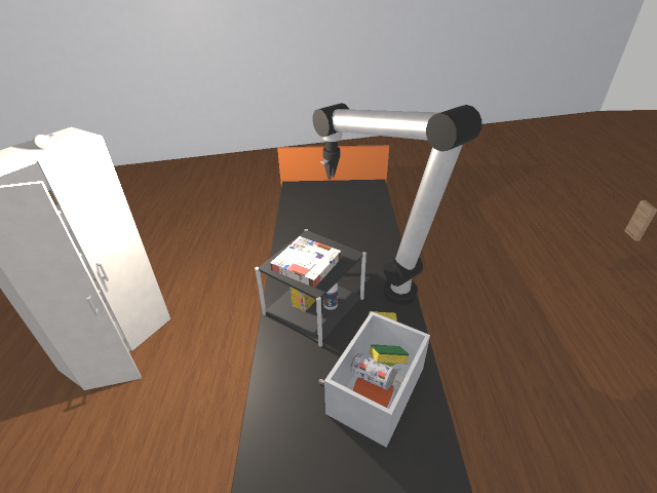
For this image, determine the depth of the sponge near (388, 353). Answer in metres.
approx. 1.17 m
Depth order question: does the can near (373, 371) come after the box near (306, 261) going away from the camera? Answer yes or no.
no
Camera distance of point (388, 346)? Answer in metres.
approx. 1.22 m
Tell me how far into the scene point (429, 215) sits, measured from the camera. Answer in metres.
approx. 1.27 m
Now determine: point (564, 427) or the cup near (374, 391), which is farther from the camera?
point (564, 427)
Point (333, 234) or point (461, 144): which one is nearer the camera?
point (461, 144)
